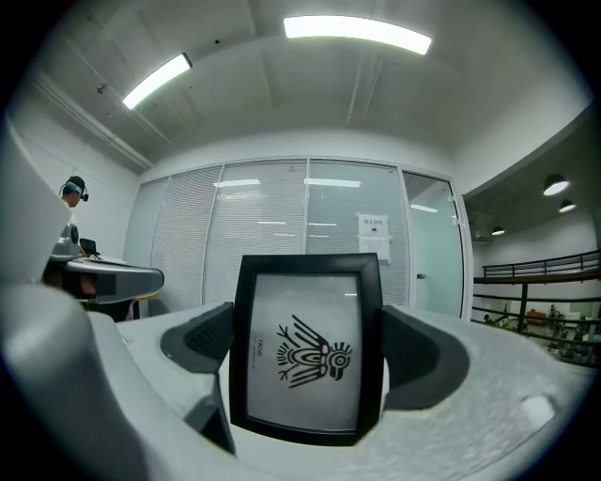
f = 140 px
Question: what depth is the spot at pixel (392,207) at
(Unit: centimetres)
Answer: The spot at pixel (392,207) sits about 142 centimetres away.

Question: which of the spot at pixel (431,191) and the spot at pixel (255,129) does the camera see from farther away
Answer: That's the spot at pixel (255,129).

Question: depth of the spot at pixel (377,160)
(Unit: centimetres)
Answer: 151 centimetres or so.

